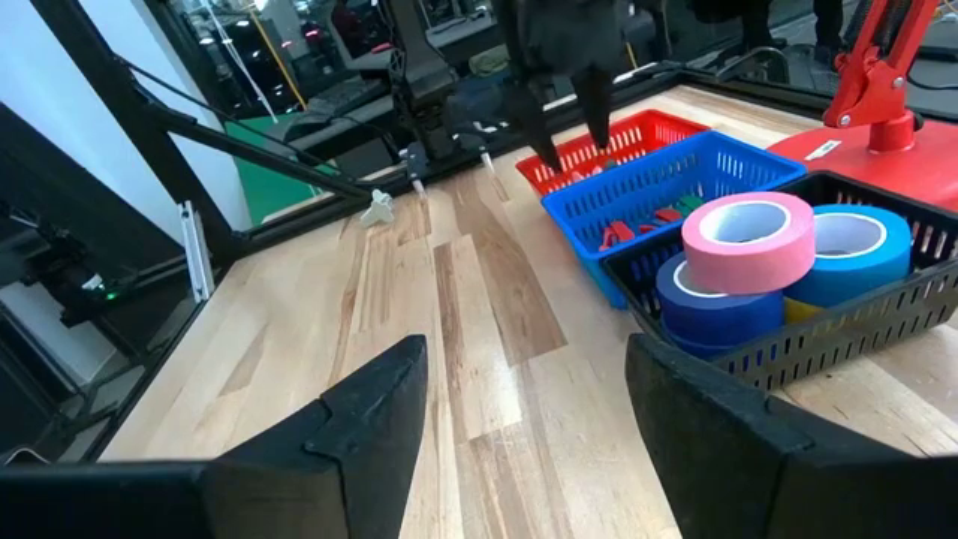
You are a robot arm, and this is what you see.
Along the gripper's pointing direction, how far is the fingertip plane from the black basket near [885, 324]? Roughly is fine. About 0.11 metres.
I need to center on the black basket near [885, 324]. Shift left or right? Right.
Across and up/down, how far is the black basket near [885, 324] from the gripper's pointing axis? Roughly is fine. Right 0.18 metres, then down 0.05 metres.
